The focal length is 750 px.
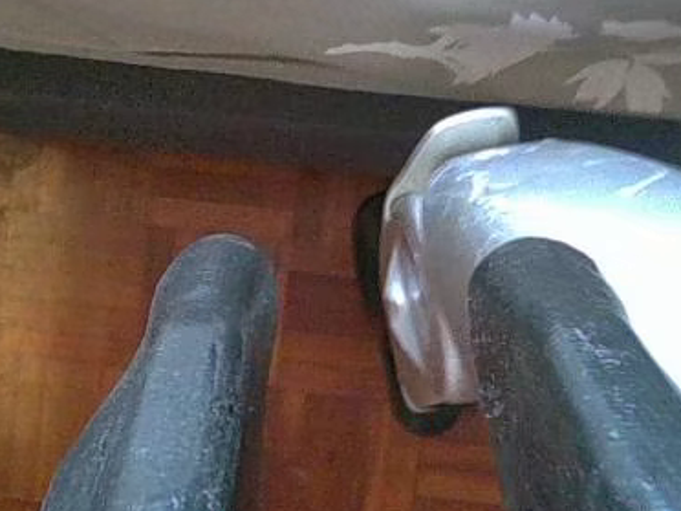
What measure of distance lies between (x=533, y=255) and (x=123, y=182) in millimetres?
584

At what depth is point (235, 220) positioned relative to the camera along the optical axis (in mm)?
628

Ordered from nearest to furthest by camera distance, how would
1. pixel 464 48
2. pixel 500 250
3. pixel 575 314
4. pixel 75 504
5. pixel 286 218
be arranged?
pixel 75 504, pixel 575 314, pixel 500 250, pixel 464 48, pixel 286 218

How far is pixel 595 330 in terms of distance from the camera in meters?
0.074

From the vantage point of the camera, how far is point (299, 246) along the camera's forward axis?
626 mm

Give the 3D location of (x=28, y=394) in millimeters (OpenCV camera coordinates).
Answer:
(-280, 125, 649)

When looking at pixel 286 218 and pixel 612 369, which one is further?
pixel 286 218

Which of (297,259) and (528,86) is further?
(297,259)

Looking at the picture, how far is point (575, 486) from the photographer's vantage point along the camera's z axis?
0.064 m

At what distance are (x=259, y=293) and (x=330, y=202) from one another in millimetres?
533

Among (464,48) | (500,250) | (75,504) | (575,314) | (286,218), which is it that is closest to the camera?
(75,504)

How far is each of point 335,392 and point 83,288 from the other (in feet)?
0.791

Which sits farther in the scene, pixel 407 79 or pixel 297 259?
pixel 297 259

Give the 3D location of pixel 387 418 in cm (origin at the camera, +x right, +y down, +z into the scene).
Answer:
(4.0, 14.2, 64.1)

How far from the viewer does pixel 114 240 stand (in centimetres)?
63.7

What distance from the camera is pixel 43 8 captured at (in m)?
0.268

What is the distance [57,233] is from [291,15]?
451mm

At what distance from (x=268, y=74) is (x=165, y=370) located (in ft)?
0.899

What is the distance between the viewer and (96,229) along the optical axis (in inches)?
25.08

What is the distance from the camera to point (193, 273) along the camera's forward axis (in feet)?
0.285

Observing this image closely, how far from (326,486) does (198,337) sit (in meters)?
0.608

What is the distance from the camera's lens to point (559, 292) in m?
0.083

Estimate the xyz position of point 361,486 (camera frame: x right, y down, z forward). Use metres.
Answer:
(0.018, 0.202, 0.646)
